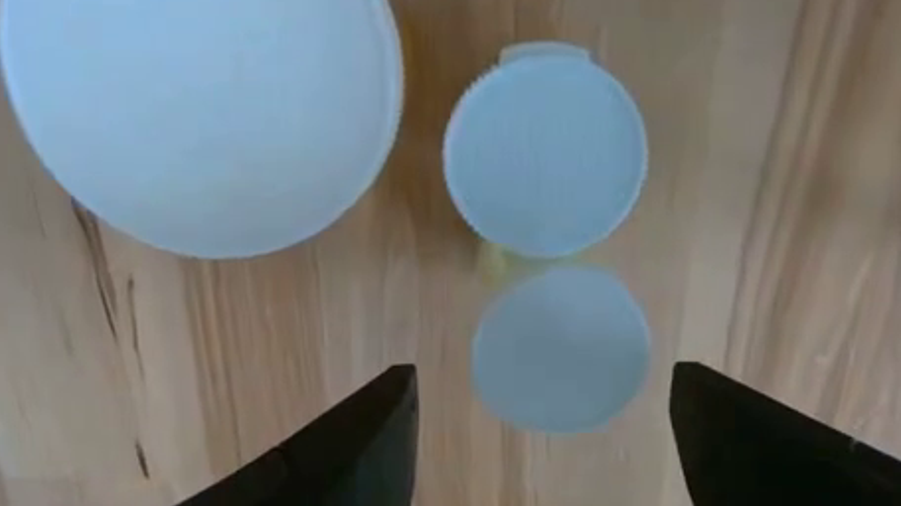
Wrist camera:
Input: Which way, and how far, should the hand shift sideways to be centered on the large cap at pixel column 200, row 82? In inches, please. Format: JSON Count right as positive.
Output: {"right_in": -1.7}
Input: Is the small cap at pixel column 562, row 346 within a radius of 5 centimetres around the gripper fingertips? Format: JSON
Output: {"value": true}
